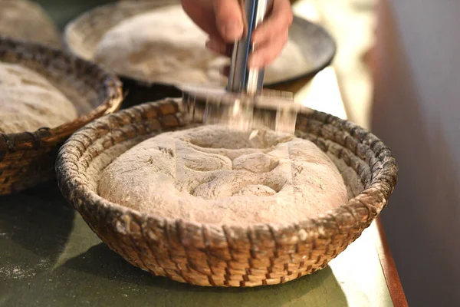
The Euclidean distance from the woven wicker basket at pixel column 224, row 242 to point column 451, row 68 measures fourteen inches.
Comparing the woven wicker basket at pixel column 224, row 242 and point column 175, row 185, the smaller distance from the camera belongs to the woven wicker basket at pixel column 224, row 242.
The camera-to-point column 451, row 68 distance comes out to thirty-five inches.
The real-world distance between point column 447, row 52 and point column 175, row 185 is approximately thirteen inches.
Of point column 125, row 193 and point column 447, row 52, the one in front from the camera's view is point column 125, row 193.
